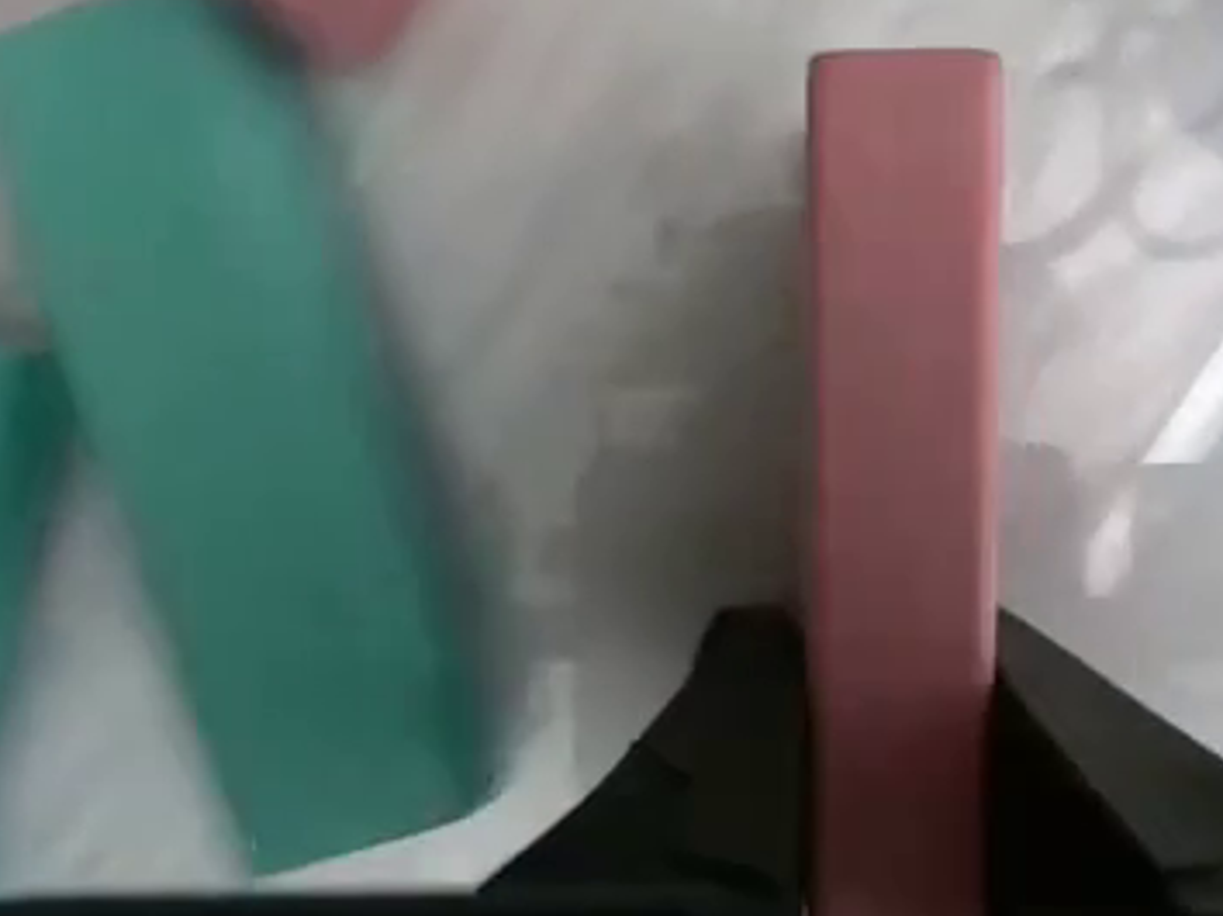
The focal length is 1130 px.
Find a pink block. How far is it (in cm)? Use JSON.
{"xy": [906, 108], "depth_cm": 8.1}
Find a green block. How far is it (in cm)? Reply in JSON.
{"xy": [153, 146], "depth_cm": 9.3}
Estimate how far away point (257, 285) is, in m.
0.095
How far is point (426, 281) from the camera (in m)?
0.110
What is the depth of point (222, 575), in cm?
9.7
